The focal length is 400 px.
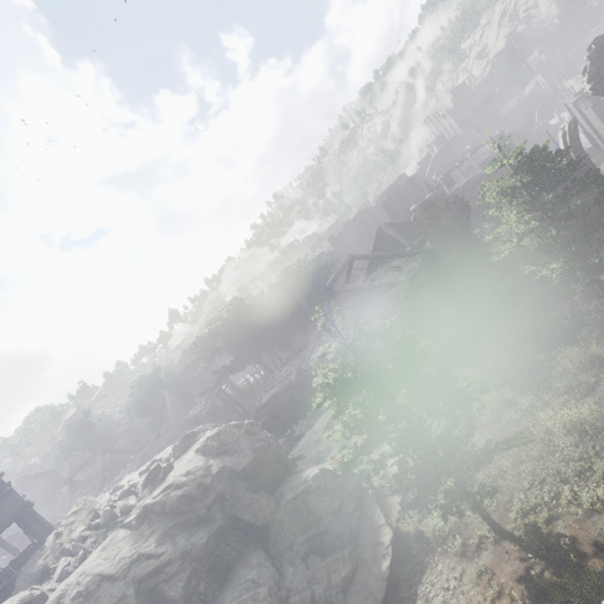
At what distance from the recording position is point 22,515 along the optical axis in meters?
19.7

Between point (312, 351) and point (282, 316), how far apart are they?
20.8 meters

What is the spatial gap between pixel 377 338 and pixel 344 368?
55.6 inches

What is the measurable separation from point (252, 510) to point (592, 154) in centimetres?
5079

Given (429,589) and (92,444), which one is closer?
(429,589)

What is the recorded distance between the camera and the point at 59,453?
7085 cm

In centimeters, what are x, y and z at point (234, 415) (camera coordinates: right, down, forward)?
(-928, 1575, 5511)

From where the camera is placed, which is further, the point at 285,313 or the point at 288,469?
the point at 285,313

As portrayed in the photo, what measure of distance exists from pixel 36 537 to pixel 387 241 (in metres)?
33.1

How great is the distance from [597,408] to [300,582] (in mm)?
11148

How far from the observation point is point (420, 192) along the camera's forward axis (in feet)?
141

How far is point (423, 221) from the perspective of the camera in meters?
24.8

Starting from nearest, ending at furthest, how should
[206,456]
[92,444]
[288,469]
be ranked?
[206,456], [288,469], [92,444]

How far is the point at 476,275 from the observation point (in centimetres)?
2493

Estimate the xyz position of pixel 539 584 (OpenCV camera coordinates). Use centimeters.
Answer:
(573, 680, 940)

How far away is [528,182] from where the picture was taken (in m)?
15.4

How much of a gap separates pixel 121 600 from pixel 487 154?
56.7 metres

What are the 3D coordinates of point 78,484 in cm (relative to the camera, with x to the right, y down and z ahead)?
(-2383, 1953, 4309)

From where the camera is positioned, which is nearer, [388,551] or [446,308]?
[388,551]

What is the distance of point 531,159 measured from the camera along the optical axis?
53.9 ft

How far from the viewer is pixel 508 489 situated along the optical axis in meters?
12.5

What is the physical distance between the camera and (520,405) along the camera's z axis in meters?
15.5

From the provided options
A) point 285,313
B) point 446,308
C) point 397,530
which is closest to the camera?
point 397,530
